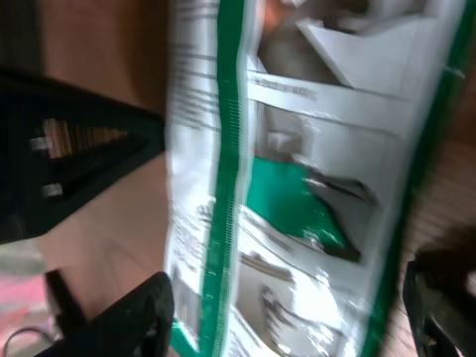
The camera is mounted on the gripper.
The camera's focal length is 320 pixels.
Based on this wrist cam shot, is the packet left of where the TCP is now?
no

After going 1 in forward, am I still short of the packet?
yes

